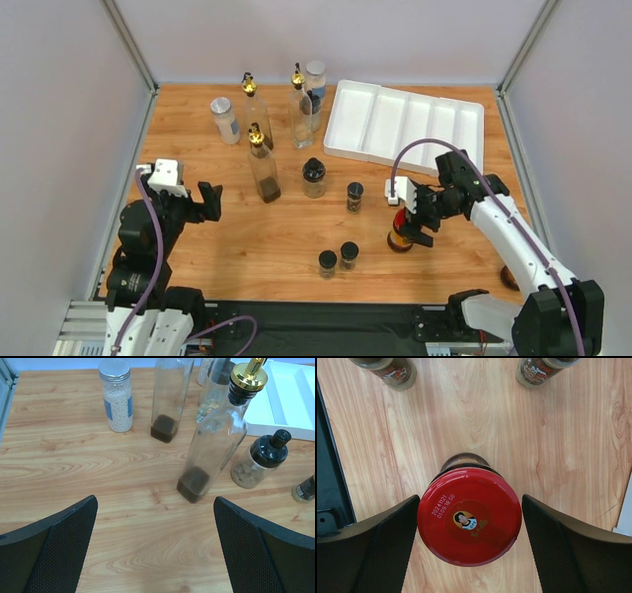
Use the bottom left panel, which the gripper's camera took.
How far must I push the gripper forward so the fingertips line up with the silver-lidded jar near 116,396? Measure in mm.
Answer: 286 millimeters.
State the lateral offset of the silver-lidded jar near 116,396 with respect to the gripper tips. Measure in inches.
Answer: Left by 3.0 inches.
